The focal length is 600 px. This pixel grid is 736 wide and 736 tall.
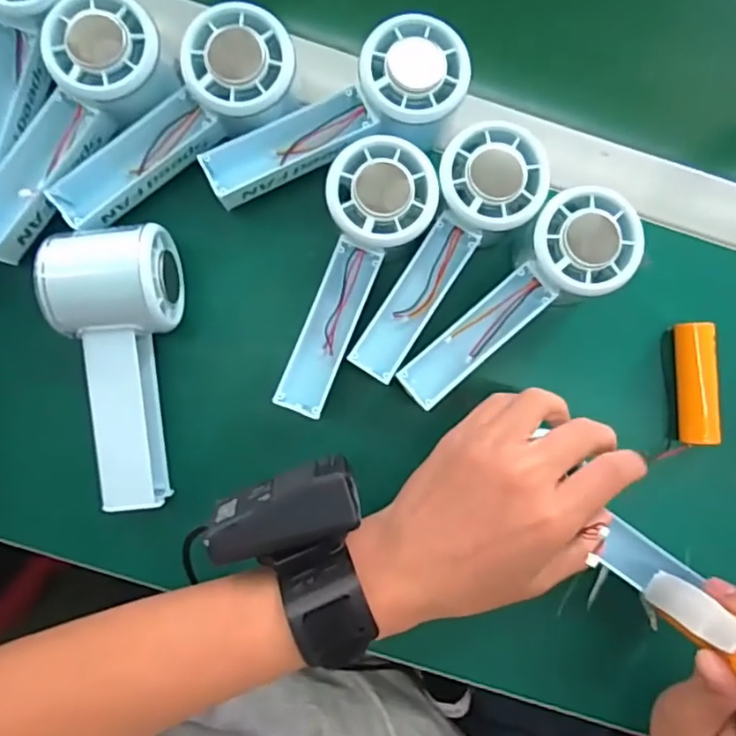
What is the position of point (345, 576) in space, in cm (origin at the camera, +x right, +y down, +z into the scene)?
(-1.0, 9.2, 27.2)

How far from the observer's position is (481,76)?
44.01 inches

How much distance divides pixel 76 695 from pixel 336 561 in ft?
0.380

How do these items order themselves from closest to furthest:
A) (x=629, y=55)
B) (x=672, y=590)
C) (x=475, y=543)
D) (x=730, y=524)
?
1. (x=475, y=543)
2. (x=672, y=590)
3. (x=730, y=524)
4. (x=629, y=55)

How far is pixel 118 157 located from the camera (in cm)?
33.1

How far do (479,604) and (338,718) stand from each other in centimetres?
13.4

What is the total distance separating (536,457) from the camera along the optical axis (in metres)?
0.282

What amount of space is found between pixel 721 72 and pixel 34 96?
1040 millimetres

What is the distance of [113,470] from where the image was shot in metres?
0.331

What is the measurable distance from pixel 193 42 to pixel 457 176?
5.97 inches

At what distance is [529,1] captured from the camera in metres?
1.037

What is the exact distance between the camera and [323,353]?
343mm

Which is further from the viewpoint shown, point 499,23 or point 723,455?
point 499,23

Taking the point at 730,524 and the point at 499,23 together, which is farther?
the point at 499,23

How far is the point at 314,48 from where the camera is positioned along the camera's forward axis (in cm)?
34.5

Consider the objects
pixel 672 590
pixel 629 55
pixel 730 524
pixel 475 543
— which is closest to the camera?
pixel 475 543

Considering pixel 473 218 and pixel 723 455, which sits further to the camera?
pixel 723 455

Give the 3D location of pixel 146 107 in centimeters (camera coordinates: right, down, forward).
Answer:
(-12.0, -14.2, 32.2)

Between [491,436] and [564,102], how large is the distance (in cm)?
101.6

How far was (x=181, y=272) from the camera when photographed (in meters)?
0.349

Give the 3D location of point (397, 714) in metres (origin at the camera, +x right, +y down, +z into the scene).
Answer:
(0.019, 0.217, 0.387)

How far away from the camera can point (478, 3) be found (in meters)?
1.057

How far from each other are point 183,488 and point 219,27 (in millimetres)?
254
